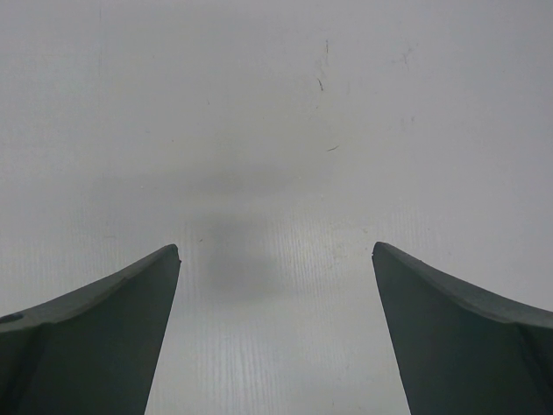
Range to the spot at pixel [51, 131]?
Roughly 32.0 cm.
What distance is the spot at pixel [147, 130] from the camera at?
Roughly 33.0 cm.
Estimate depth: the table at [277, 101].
Roughly 34.9 cm.
